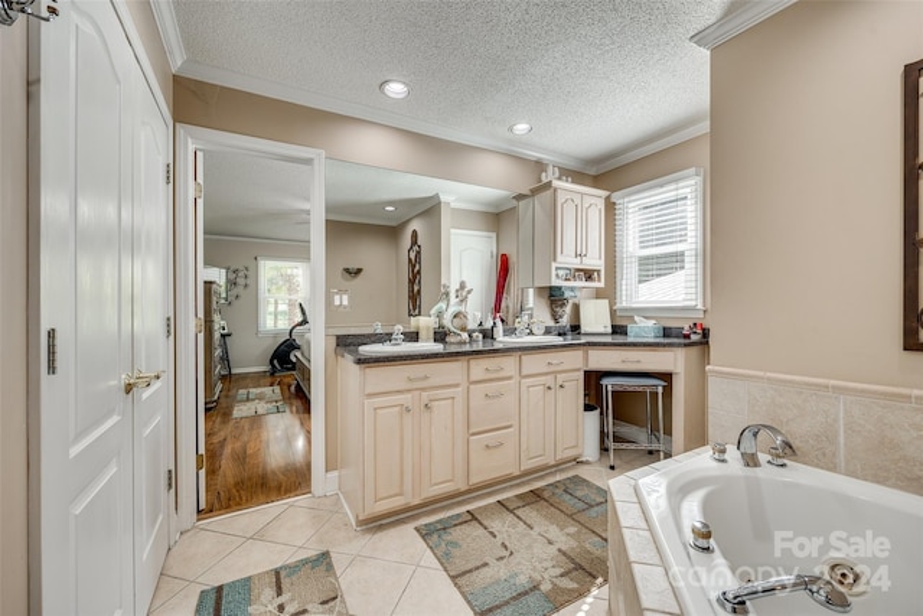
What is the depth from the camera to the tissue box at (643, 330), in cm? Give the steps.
Opposite edges: (627, 330), (663, 331)
Actual size across the view: about 28.9 cm
Size in the image = sqrt((663 - 627)^2 + (331 - 330)^2) = 36 px
Focal length: about 380 px
Depth = focal length * actual size / size in the image = 380 * 28.9 / 36 = 305.1 cm
